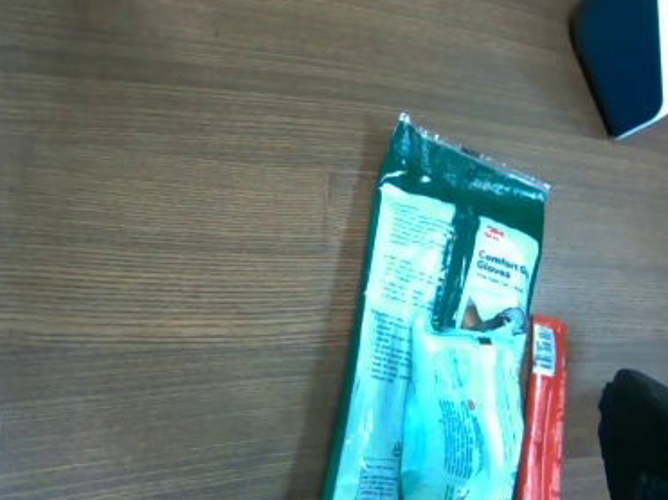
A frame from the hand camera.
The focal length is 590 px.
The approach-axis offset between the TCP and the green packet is 262 mm.
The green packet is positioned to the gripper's right.
